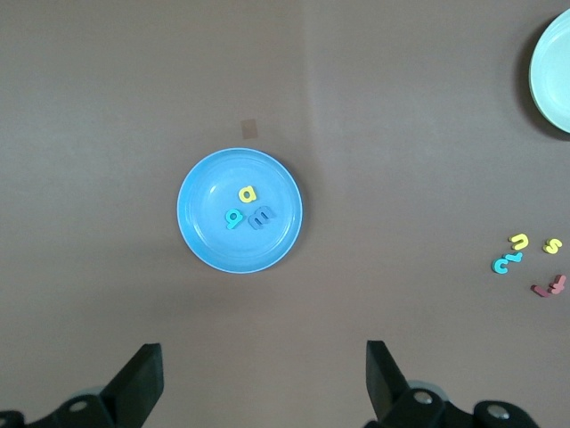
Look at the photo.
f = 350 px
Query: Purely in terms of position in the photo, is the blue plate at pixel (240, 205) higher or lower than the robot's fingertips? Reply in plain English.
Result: The blue plate at pixel (240, 205) is higher in the photo.
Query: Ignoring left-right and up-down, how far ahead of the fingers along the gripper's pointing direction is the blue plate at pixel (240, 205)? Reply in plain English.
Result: Counting only the direction the gripper points, the blue plate at pixel (240, 205) is ahead of the jaw tips by 40.1 cm.
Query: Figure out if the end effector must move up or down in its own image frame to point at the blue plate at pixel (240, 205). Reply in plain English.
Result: In the gripper's camera frame, the direction toward the blue plate at pixel (240, 205) is up.
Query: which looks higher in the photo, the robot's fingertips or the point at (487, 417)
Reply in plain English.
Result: The robot's fingertips are higher in the photo.
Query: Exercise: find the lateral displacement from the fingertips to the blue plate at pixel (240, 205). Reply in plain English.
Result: Lining my fingers up with the blue plate at pixel (240, 205) takes a sideways move of 6.6 cm left.
